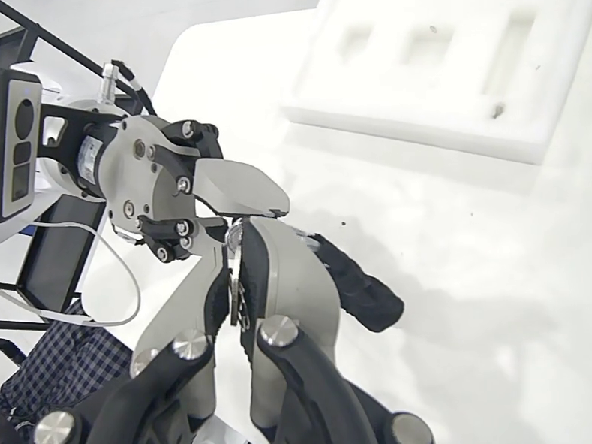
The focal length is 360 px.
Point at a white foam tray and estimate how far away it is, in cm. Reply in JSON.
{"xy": [454, 53], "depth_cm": 37.0}
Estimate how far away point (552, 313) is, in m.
0.304
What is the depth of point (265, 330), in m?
0.081
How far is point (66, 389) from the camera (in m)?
0.728
